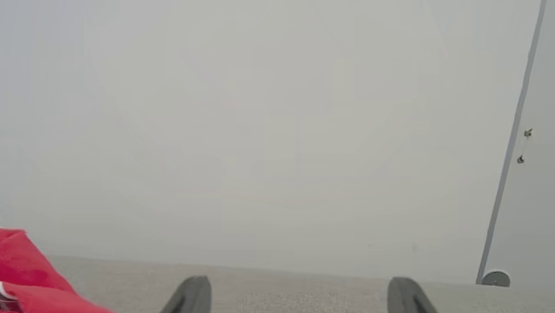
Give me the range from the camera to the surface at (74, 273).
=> Estimated at 0.444 meters.
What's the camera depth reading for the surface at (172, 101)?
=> Estimated at 0.605 meters.
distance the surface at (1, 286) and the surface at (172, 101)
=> Approximately 0.427 meters.
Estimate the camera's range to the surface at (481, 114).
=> Estimated at 0.573 meters.
